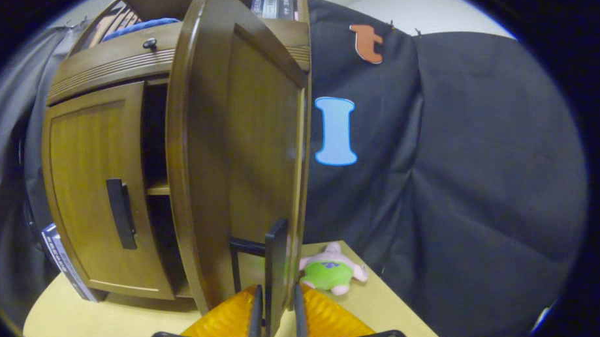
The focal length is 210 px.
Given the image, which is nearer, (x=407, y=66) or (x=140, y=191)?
(x=140, y=191)

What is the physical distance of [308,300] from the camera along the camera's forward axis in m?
0.100

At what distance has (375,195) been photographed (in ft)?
2.909

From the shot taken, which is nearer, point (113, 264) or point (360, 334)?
point (360, 334)

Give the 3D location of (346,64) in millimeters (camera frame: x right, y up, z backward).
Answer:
(201, 499, -757)

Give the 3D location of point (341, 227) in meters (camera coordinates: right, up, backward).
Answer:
(0.183, -0.282, -0.859)

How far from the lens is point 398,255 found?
0.935 m

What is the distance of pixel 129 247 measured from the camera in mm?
223

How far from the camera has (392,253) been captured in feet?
3.199

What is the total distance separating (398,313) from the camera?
37.3cm

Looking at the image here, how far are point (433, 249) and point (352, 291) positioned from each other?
51.9cm

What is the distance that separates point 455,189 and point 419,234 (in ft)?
1.018

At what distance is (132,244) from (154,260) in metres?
0.050

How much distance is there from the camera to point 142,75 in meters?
0.240

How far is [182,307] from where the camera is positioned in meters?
0.332

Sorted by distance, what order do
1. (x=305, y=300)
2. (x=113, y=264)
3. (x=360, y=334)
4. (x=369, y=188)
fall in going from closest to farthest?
(x=360, y=334)
(x=305, y=300)
(x=113, y=264)
(x=369, y=188)

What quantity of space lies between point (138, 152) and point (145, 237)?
0.150 m

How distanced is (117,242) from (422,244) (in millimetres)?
1095

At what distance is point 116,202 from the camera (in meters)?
0.210

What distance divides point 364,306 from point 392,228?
61.5cm

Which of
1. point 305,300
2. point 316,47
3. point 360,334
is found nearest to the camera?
point 360,334

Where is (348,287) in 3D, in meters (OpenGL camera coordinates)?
(0.135, -0.338, -0.446)

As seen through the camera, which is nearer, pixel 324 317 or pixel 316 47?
pixel 324 317
